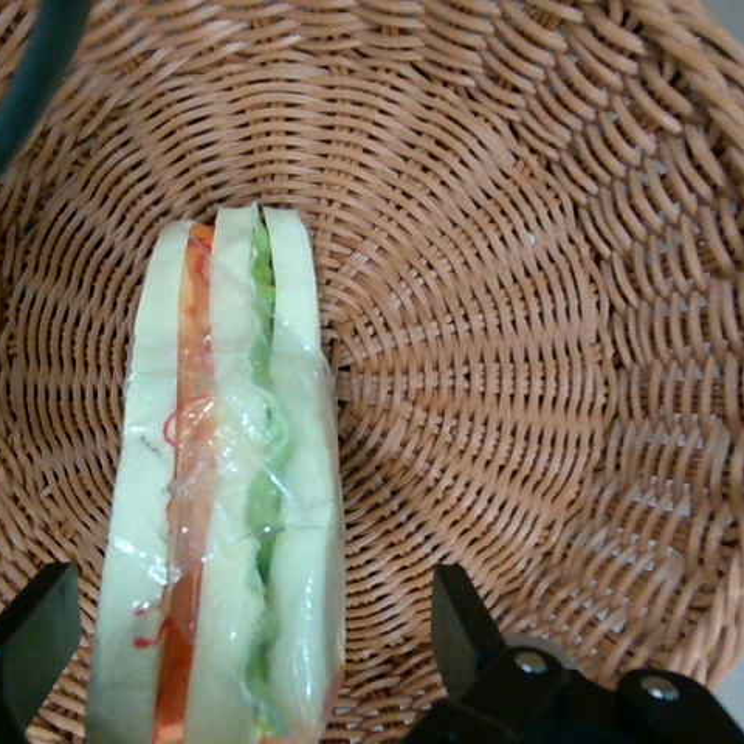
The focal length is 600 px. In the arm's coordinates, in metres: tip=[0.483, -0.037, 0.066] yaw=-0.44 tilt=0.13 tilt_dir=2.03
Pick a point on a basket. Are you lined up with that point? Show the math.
Basket: pixel (502, 341)
Going straight down, the gripper lands at: (260, 572)
Offset right in the picture ≈ 0.074 m
Offset up in the picture ≈ 0.060 m
Picture right, in the arm's axes = (cos(yaw), sin(yaw)) = (cos(-0.44), sin(-0.44)) = (0.905, -0.426)
Picture up, in the arm's axes = (-sin(yaw), cos(yaw)) = (0.426, 0.905)
Move = offset right × picture right + offset up × picture up = 0.074 × (0.905, -0.426) + 0.060 × (0.426, 0.905) = (0.093, 0.023) m
New position = tip + move = (0.483, -0.037) + (0.093, 0.023) = (0.576, -0.014) m
Distance to move = √(0.093² + 0.023²) = 0.096 m
Lined up (within 0.02 m)? 0.096 ≥ 0.02, so no
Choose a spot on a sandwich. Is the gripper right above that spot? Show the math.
Sandwich: pixel (225, 496)
Going straight down, the gripper lands at: (260, 572)
Offset right in the picture ≈ -0.001 m
Offset up in the picture ≈ 0.031 m
Picture right, in the arm's axes = (cos(yaw), sin(yaw)) = (cos(-0.44), sin(-0.44)) = (0.905, -0.426)
Picture up, in the arm's axes = (-sin(yaw), cos(yaw)) = (0.426, 0.905)
Move = offset right × picture right + offset up × picture up = -0.001 × (0.905, -0.426) + 0.031 × (0.426, 0.905) = (0.012, 0.028) m
New position = tip + move = (0.483, -0.037) + (0.012, 0.028) = (0.495, -0.009) m
Distance to move = √(0.012² + 0.028²) = 0.030 m
Lined up (within 0.02 m)? 0.030 ≥ 0.02, so no
